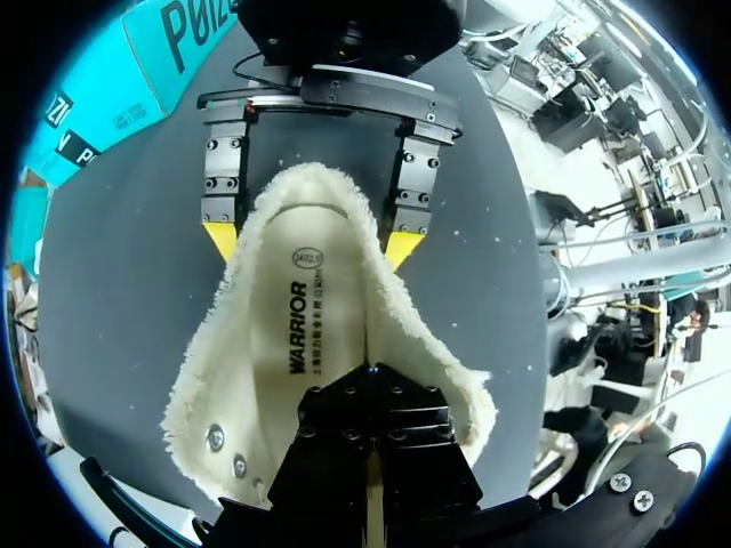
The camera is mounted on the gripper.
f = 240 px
In this image, the depth of the insole at <314, 332> is roughly 13.1 centimeters.
The direct distance between the spot at <314, 339> and the insole at <314, 332> works out to 0.4 centimeters.
From where the picture was taken, the spot at <422, 266> is about 17.7 centimeters away.
